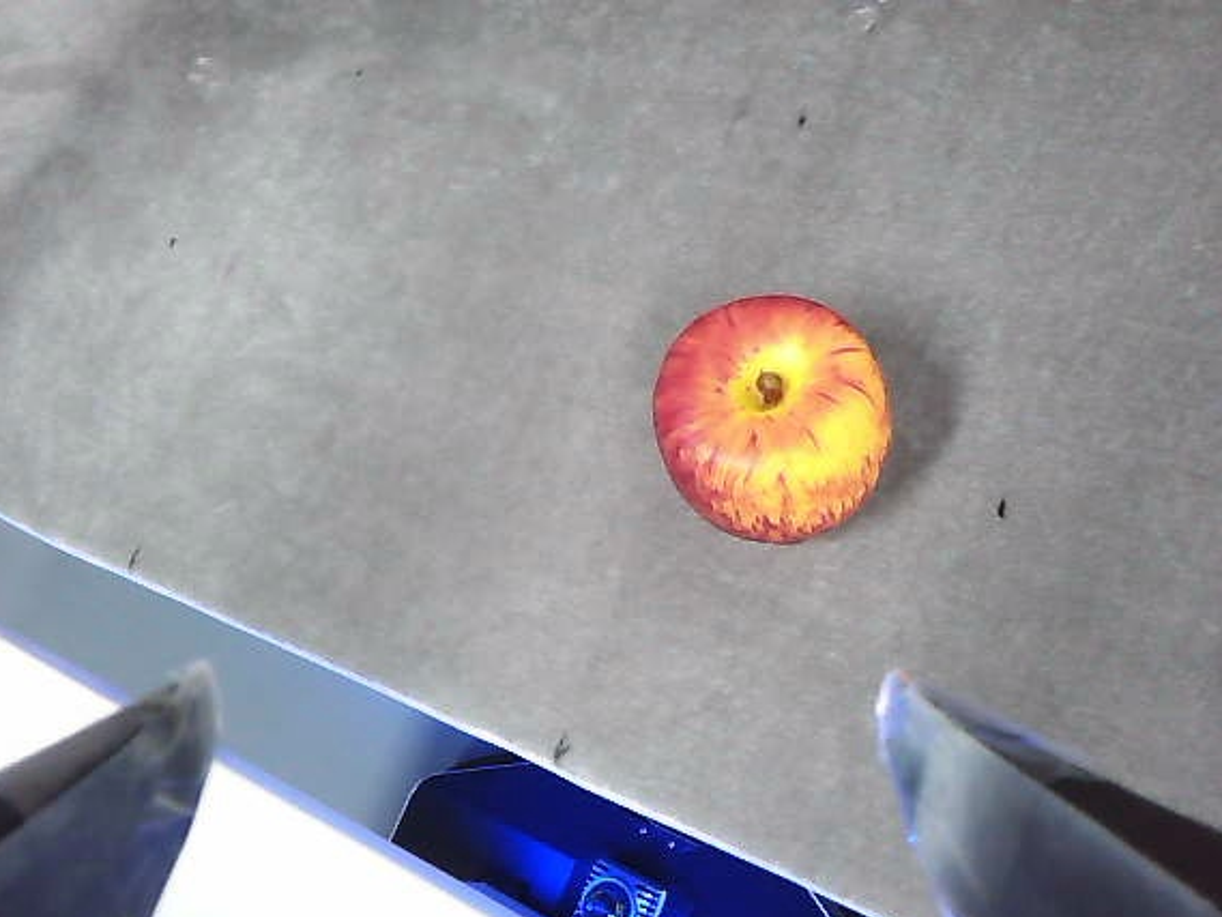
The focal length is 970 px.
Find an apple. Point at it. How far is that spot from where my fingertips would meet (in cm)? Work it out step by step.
Where the fingertips would meet: at (555, 699), depth ~ 13.4 cm
Apple: at (769, 391), depth ~ 28.0 cm
Ahead = object depth - fingertip depth = 28.0 - 13.4 = 14.6 cm
Right of the fingertips ~ 6.2 cm
Down from the fingertips ~ -6.1 cm
Total distance = sqrt(ahead**2 + right**2 + down**2) = sqrt(14.6**2 + 6.2**2 + (-6.1)**2) = 17.0 cm
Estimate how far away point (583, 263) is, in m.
0.388
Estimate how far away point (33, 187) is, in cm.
53.3
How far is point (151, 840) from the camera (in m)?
0.112
